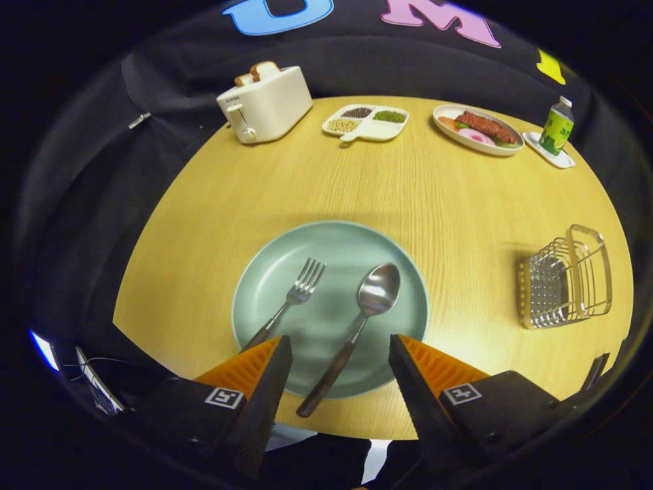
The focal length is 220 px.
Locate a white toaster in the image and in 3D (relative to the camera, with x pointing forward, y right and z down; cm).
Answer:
(265, 103), at (33.6, -12.2, -31.3)

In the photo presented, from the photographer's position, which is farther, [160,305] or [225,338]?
[160,305]

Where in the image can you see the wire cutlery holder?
(562, 279)

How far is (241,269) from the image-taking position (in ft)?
0.909

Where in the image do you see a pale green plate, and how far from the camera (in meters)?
[281, 272], 0.250 meters

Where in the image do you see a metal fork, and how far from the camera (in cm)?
(298,295), 23.3 cm

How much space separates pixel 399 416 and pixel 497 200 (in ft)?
1.127

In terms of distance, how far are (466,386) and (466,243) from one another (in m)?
0.216

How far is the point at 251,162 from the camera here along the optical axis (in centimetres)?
40.6

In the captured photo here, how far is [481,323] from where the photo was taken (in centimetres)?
17.8

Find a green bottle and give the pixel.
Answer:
(556, 127)

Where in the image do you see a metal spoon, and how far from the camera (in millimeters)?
(369, 299), 212 millimeters

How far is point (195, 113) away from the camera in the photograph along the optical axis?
640 millimetres

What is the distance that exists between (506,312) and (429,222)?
15.7 centimetres

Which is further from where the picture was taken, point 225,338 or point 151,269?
point 151,269

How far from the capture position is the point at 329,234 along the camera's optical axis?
0.841ft

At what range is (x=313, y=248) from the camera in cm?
25.9

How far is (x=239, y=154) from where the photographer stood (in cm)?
43.8

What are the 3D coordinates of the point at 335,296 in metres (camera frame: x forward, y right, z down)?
(0.227, 0.009, 0.061)

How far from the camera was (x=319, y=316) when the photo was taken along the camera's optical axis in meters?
0.219

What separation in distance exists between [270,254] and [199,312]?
0.468 feet

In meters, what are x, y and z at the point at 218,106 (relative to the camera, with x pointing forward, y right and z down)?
(0.631, -0.436, -0.626)

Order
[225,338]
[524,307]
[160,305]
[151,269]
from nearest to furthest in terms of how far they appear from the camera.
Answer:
[524,307] → [225,338] → [160,305] → [151,269]
